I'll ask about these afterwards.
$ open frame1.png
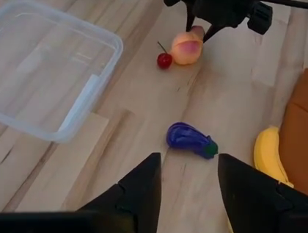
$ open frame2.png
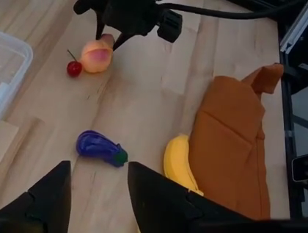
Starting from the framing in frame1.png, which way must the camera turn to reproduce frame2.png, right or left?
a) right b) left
a)
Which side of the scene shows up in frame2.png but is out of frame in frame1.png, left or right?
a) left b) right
b)
